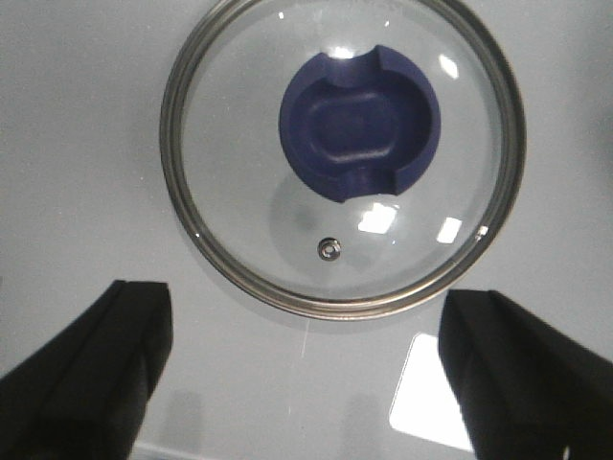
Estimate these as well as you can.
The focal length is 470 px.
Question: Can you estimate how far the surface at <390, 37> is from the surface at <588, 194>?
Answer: 12.6 cm

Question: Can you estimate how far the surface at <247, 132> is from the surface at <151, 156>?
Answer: 4.8 cm

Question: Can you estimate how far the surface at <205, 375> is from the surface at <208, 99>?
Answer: 13.4 cm

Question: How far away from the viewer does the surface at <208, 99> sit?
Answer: 23.0 cm

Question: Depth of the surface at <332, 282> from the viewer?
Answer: 23.3 cm

